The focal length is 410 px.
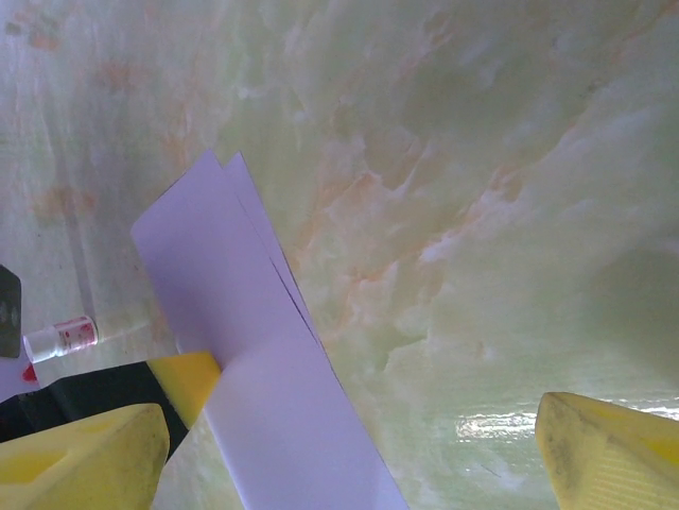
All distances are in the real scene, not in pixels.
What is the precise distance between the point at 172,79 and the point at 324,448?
20.2cm

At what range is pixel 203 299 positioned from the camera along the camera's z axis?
0.787 feet

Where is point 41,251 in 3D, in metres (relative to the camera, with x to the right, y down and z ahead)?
(-0.328, -0.005, 0.446)

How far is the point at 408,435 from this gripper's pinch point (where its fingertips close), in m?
0.08

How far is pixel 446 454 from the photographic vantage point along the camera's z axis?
151mm

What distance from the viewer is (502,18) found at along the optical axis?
0.356ft

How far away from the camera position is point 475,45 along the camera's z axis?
114mm

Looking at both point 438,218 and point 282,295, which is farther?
point 282,295

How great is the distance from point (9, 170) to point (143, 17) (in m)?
0.37

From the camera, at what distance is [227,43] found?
0.18m

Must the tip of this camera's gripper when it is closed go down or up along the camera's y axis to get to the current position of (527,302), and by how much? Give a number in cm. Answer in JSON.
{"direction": "up", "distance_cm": 2.3}

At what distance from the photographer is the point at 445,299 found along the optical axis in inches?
5.42

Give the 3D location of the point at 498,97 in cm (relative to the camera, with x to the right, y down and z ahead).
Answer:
(4.3, -4.4, 11.4)

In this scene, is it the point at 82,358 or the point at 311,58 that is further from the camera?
the point at 82,358

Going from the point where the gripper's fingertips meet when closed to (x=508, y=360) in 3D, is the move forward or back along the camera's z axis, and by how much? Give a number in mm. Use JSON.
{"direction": "forward", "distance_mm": 35}

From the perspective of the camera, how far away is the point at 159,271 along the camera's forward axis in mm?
269

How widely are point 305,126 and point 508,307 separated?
100mm

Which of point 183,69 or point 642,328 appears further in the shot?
point 183,69

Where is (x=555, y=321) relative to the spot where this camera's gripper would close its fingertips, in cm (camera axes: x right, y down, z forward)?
(5.8, -1.8, 2.3)

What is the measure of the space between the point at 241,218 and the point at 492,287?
124mm

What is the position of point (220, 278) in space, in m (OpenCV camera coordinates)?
(-0.065, 0.012, 0.221)

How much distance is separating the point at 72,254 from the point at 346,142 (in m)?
0.34

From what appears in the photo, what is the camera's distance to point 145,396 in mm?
173

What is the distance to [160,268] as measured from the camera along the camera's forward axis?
10.52 inches

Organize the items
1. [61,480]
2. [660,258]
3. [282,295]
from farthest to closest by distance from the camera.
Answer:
[282,295]
[660,258]
[61,480]

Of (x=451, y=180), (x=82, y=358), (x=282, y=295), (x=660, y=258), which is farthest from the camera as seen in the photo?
(x=82, y=358)

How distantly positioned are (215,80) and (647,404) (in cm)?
20.2
